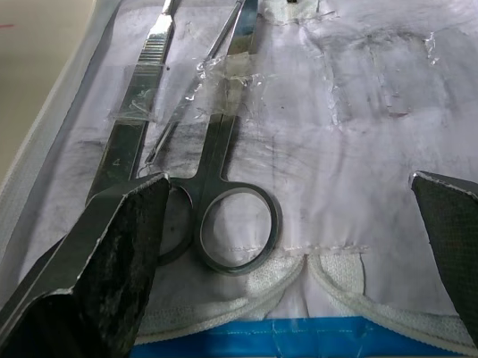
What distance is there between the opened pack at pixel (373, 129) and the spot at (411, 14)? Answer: 0.059 metres
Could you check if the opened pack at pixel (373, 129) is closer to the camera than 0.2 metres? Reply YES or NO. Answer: YES
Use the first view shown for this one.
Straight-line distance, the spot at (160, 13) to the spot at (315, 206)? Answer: Estimated: 0.105 metres.
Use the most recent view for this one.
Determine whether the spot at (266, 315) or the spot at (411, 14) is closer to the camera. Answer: The spot at (266, 315), I think.
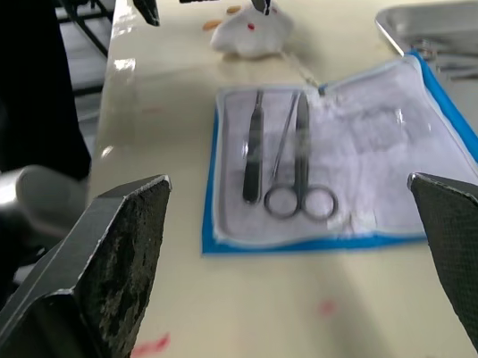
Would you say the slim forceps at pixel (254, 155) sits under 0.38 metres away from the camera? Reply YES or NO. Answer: YES
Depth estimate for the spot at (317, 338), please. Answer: The spot at (317, 338) sits about 0.168 metres away.
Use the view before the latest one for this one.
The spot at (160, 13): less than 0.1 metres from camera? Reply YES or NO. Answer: NO
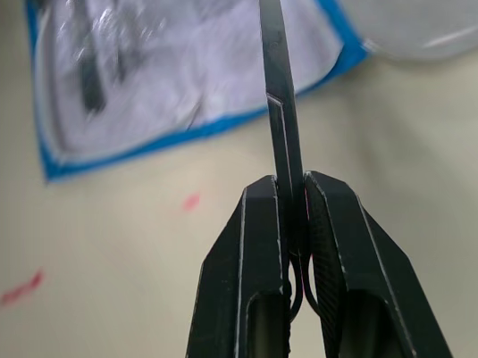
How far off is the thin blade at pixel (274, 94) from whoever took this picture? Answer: Approximately 0.097 metres.
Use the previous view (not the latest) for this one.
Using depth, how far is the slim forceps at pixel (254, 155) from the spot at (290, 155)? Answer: Approximately 0.025 metres.
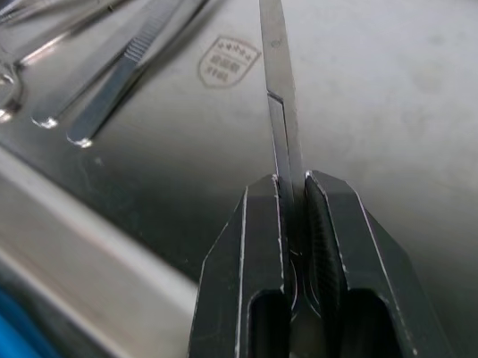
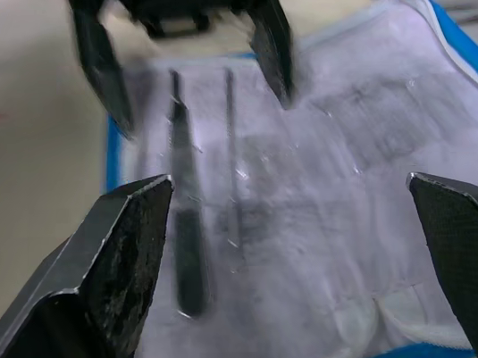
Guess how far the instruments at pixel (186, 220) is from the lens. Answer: The camera is 0.135 metres from the instruments at pixel (186, 220).
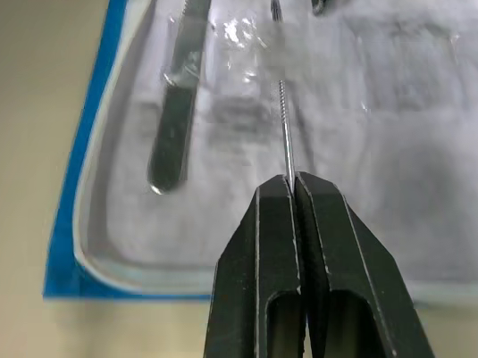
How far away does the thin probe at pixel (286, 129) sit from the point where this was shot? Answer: Estimated at 0.131 metres.
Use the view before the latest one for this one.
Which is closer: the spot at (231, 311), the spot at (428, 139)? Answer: It looks like the spot at (231, 311) is nearer.
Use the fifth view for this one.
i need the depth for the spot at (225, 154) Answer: 0.153 metres from the camera.
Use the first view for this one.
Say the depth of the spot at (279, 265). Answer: Close to 0.087 metres.
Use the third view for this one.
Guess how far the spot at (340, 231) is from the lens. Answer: Close to 0.067 metres.
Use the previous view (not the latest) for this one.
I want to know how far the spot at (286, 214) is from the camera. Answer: The depth is 0.136 metres.
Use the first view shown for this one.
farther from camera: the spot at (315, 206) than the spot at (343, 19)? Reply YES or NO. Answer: NO
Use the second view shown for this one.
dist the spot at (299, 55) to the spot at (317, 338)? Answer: approx 0.276 metres
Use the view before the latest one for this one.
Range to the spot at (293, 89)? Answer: 0.173 metres or so.
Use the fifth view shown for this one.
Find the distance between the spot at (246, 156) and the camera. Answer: 0.152 metres, roughly.
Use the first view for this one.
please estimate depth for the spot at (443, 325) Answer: Roughly 0.073 metres.
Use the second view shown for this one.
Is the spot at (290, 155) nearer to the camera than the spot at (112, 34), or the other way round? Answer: It's the spot at (290, 155).
